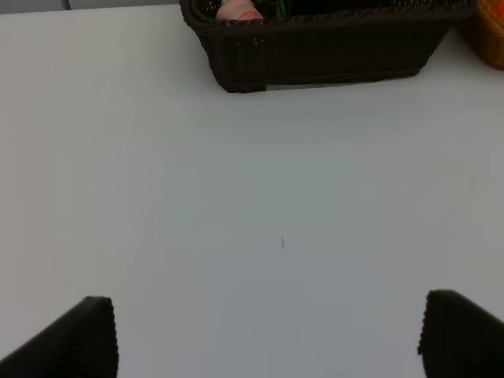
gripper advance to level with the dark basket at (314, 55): 40 cm
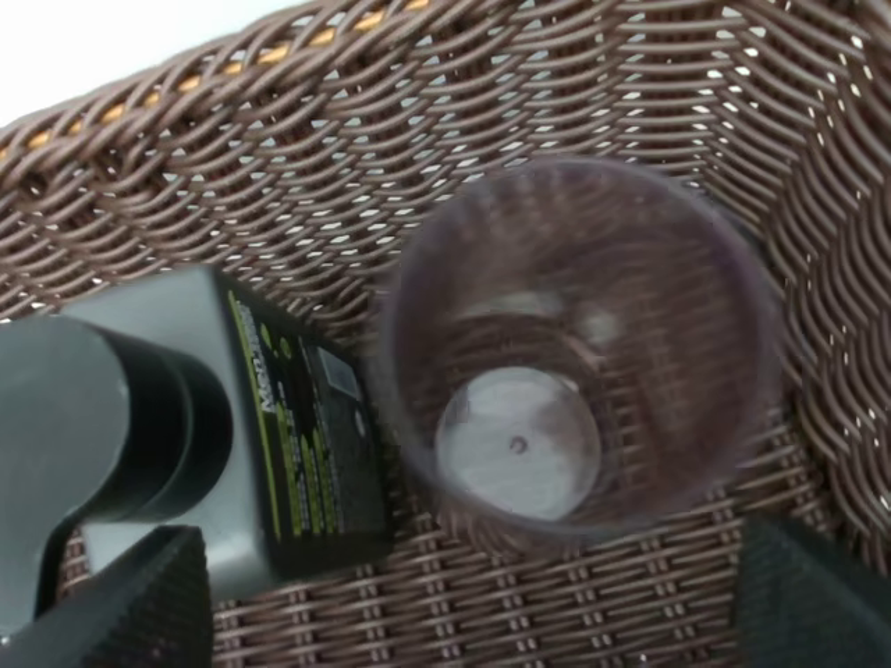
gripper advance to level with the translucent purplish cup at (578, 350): 13 cm
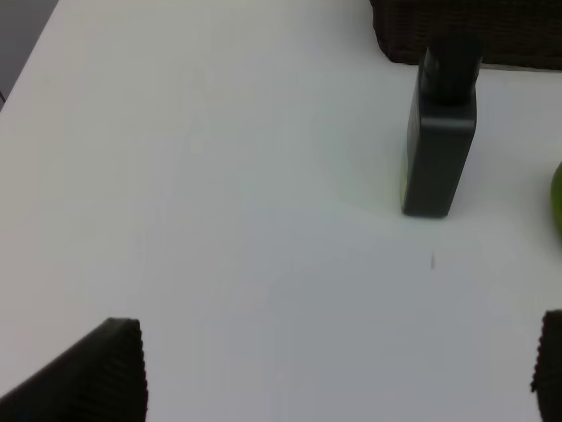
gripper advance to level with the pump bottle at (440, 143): 24 cm
